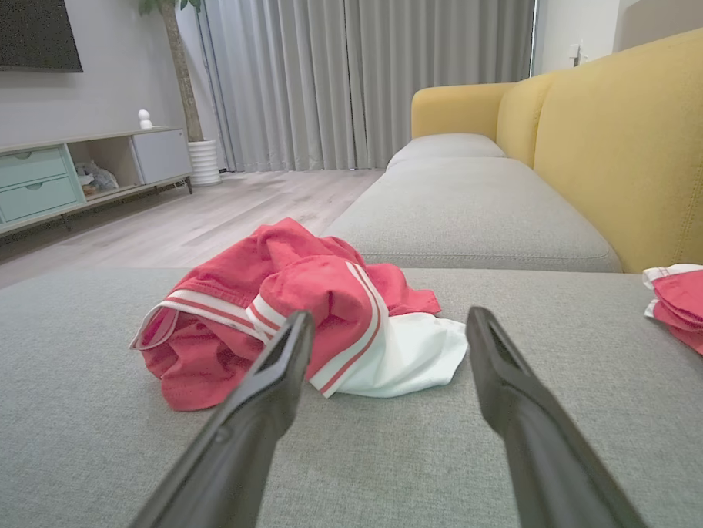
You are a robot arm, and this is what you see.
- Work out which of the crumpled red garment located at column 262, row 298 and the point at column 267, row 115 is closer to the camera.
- the crumpled red garment located at column 262, row 298
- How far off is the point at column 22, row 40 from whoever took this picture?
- about 7.0 feet
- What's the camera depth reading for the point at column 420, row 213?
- about 2.4 feet
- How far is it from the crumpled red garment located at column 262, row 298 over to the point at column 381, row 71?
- about 11.9 feet
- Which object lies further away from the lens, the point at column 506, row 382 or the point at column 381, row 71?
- the point at column 381, row 71
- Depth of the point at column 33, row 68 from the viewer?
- about 7.2 feet
